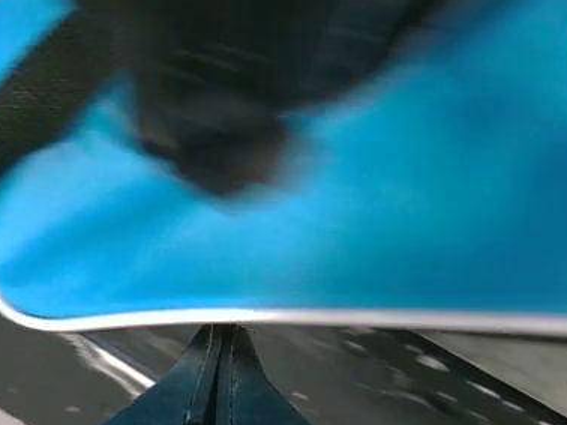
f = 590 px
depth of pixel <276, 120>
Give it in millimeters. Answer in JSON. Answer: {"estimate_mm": 64}
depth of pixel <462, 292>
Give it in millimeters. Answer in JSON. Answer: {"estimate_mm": 148}
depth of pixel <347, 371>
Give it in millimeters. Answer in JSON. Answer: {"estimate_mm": 184}
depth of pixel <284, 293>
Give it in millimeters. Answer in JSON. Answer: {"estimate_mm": 156}
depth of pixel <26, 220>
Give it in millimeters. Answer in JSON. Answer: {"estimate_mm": 172}
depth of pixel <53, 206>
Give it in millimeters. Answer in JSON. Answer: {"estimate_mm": 171}
